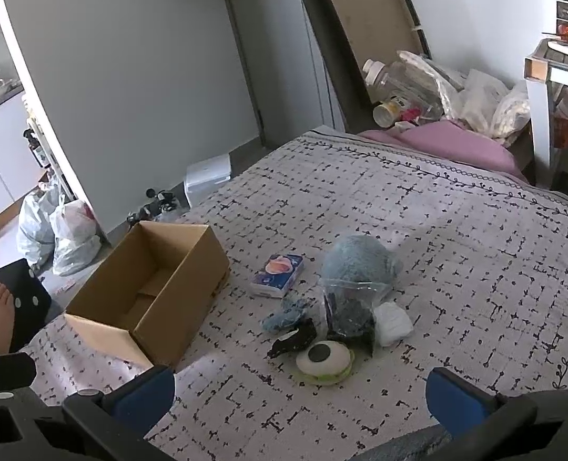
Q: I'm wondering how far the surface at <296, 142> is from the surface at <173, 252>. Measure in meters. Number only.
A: 0.411
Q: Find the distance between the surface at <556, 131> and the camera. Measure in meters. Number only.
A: 0.665
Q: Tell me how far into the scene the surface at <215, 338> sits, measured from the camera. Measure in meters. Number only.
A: 0.502
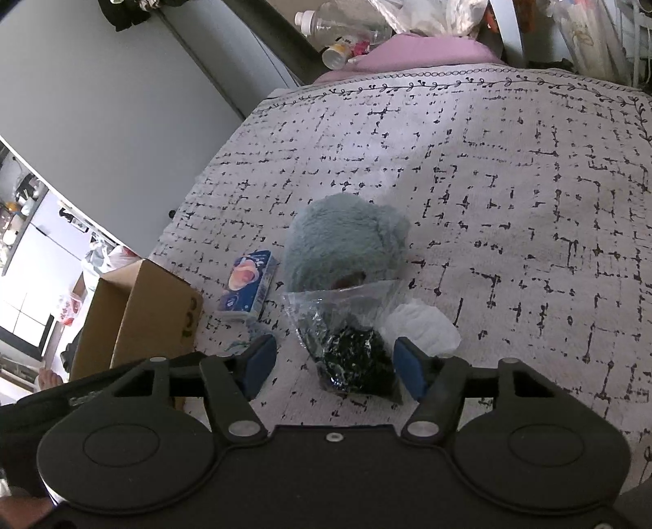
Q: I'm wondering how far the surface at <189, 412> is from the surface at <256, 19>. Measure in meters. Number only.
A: 0.749
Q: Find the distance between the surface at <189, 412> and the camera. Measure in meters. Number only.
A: 0.257
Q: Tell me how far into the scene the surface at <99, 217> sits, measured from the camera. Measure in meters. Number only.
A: 1.019
